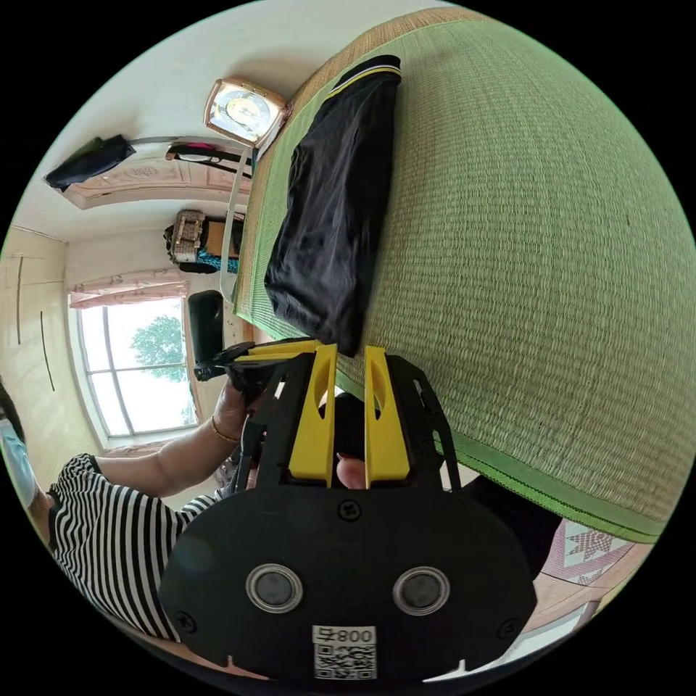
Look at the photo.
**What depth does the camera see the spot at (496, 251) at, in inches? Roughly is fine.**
5

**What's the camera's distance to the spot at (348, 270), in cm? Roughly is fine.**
23

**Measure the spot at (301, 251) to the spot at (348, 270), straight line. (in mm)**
143

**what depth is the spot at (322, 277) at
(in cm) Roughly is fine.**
28

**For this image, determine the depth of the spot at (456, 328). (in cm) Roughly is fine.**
15

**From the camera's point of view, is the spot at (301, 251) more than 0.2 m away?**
Yes

